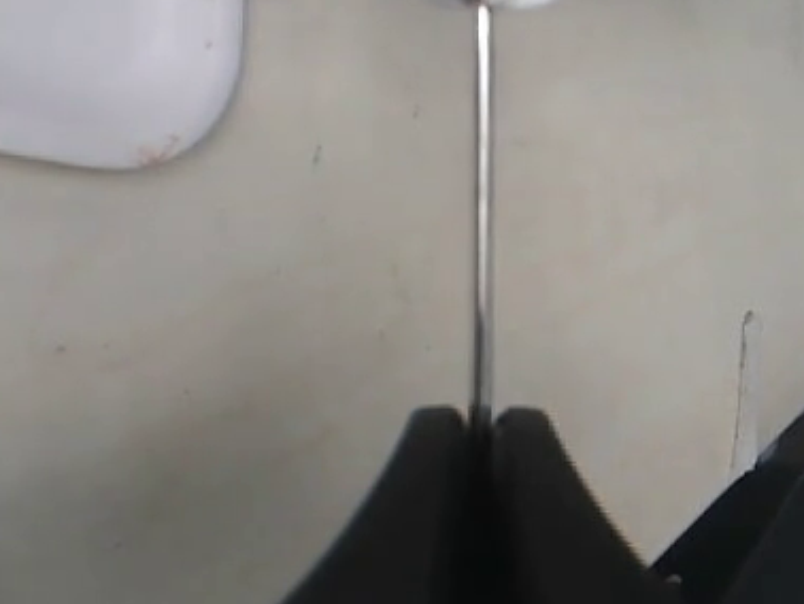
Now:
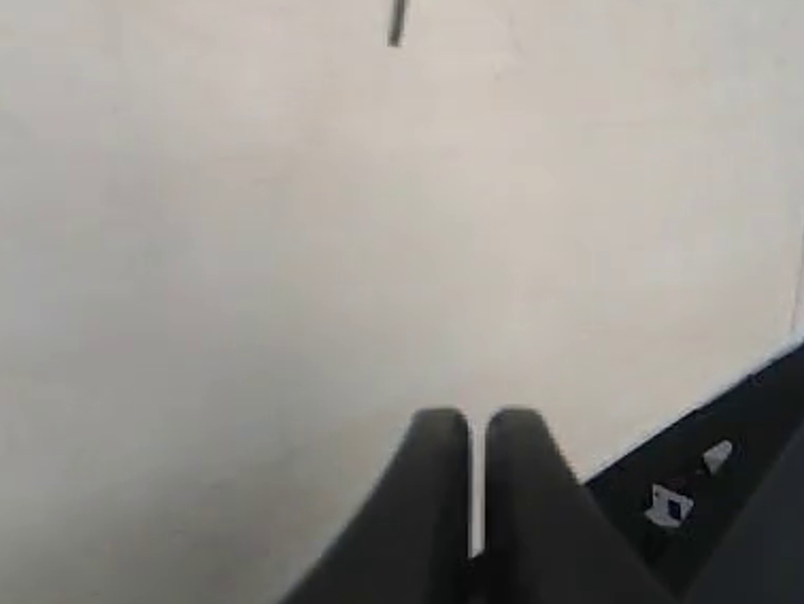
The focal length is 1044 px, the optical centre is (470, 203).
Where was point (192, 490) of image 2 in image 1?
out of view
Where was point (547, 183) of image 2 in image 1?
hidden
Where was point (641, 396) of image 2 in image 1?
hidden
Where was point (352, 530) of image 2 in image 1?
on the gripper
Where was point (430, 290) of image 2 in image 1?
hidden
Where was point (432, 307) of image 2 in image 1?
hidden
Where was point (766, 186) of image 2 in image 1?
[695, 330]
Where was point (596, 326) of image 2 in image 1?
hidden
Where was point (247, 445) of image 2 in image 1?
out of view
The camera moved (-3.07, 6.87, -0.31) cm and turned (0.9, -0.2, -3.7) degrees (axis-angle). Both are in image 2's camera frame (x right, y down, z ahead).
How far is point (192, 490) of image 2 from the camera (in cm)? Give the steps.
Match in image 1: out of view, so can't triangulate
Estimated depth ~ 18.9 cm
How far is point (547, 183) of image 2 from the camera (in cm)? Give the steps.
Match in image 1: hidden, so can't triangulate
Estimated depth ~ 28.5 cm
